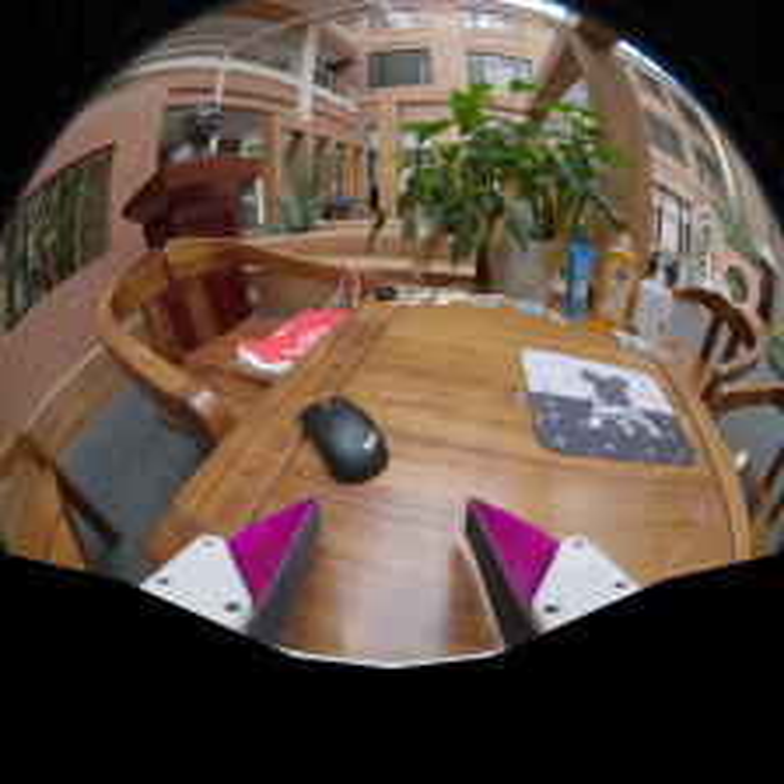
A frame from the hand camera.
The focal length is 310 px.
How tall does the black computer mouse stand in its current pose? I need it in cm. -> Roughly 2.6 cm
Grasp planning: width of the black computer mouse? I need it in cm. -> Roughly 4.8 cm
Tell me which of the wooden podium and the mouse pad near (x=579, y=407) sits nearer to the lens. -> The mouse pad
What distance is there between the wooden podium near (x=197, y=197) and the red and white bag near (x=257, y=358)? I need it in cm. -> Roughly 112.8 cm
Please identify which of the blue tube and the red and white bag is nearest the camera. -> The blue tube
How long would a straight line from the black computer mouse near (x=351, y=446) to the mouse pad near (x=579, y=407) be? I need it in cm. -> Roughly 26.5 cm
